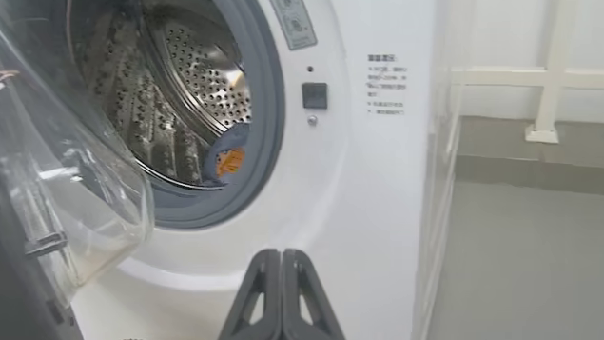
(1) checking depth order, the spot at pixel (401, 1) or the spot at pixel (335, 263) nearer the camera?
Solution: the spot at pixel (401, 1)
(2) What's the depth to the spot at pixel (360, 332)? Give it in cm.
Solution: 46.5 centimeters
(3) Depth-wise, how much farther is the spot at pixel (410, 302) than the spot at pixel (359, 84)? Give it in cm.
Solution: 7.3 centimeters
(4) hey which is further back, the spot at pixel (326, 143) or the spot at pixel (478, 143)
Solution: the spot at pixel (478, 143)
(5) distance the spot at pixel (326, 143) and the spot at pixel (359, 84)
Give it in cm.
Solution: 6.6 centimeters
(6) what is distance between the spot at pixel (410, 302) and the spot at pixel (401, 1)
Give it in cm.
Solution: 25.7 centimeters
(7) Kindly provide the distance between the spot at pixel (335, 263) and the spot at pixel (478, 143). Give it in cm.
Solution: 79.9 centimeters
